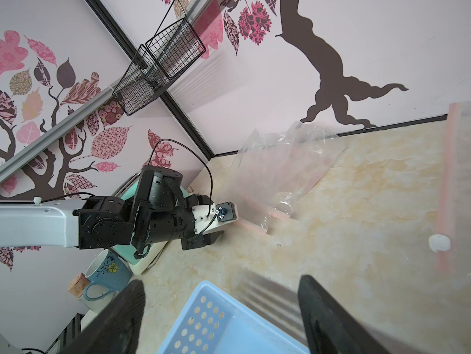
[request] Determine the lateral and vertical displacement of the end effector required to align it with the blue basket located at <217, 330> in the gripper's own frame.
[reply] left by 0.7 cm, then down by 25.4 cm
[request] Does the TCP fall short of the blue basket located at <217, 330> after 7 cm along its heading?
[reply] yes
